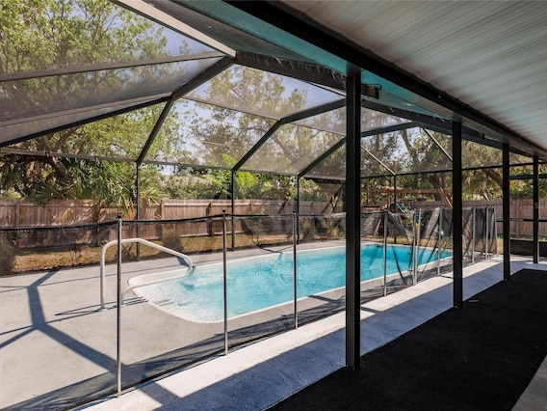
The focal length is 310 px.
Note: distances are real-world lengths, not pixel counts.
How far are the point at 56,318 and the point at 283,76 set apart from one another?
14.4ft

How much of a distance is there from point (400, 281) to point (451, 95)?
305cm

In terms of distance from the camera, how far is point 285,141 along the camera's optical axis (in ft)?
25.2

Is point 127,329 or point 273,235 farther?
point 273,235

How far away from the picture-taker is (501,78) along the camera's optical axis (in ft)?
9.46

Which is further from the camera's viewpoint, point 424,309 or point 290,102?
point 290,102

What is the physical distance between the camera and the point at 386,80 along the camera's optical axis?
2.57 m

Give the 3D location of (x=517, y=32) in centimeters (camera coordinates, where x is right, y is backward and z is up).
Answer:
(162, -212, 115)

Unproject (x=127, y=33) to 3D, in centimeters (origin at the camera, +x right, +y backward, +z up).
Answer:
(-168, -348, 197)

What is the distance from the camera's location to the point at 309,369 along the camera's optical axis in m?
2.50

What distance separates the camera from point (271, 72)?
458 centimetres

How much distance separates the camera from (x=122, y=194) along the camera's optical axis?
8.40m

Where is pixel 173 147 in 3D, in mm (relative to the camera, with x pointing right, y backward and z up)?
(-3193, -9743, 1860)

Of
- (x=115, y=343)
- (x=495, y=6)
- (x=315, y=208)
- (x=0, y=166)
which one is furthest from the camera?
(x=315, y=208)

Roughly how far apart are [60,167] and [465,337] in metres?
9.28

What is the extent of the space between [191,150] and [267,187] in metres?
4.78

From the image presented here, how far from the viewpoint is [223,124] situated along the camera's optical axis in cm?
673

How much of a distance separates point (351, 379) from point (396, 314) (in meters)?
1.76

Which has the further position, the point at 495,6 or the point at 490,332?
the point at 490,332

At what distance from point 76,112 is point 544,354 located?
621cm

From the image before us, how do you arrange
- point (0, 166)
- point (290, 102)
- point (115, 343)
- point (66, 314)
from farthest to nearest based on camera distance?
point (0, 166)
point (290, 102)
point (66, 314)
point (115, 343)

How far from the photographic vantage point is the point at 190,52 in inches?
149

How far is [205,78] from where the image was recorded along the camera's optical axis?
453 cm
